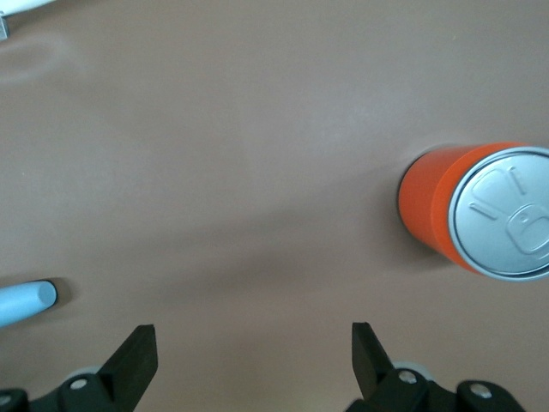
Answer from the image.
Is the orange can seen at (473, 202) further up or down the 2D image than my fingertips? up
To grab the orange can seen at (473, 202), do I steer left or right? right
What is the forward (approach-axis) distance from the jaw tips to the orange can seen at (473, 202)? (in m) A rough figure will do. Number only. 0.24
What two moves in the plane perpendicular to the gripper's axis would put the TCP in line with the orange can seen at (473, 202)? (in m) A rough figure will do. right 0.25; up 0.04
